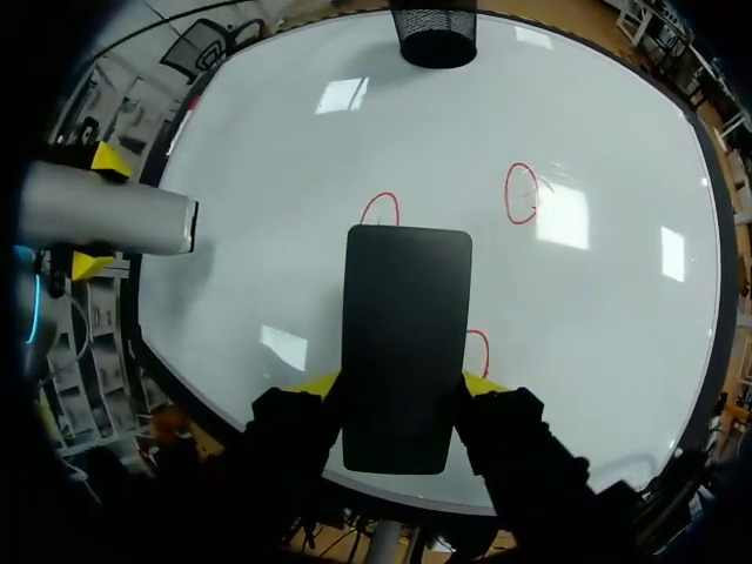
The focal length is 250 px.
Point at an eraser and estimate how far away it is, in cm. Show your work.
Position in the image: (407, 347)
Opposite edges: (342, 345), (463, 356)
Size in the image = √((463 - 342)² + (356 - 345)²) = 121 px
True size ≈ 4.6 cm
Distance = focal length × true size / size in the image = 250 × 4.6 / 121 = 9.5 cm
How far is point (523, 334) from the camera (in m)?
0.158
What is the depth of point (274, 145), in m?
0.205
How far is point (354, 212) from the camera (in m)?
0.185
